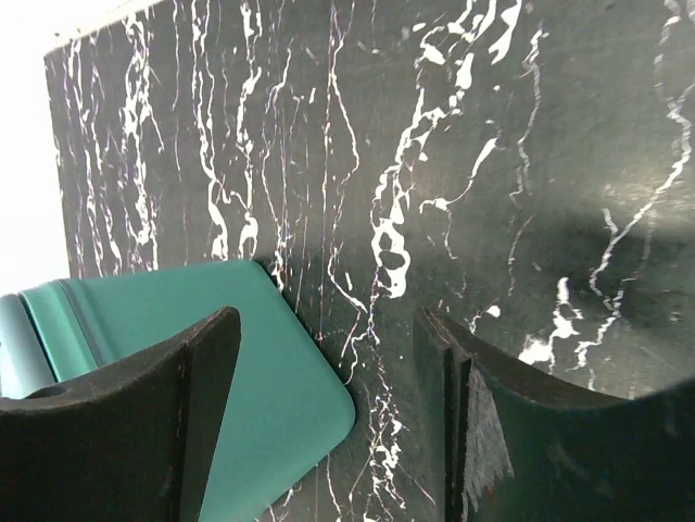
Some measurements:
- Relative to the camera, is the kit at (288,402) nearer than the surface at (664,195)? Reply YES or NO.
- NO
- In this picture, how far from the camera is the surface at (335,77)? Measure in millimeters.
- approximately 244 millimeters
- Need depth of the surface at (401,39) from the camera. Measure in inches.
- approximately 8.4 inches
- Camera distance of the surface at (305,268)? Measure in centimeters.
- approximately 28.4 centimeters
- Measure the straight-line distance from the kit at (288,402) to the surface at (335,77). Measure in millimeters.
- approximately 187 millimeters
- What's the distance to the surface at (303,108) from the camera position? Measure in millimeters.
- approximately 264 millimeters
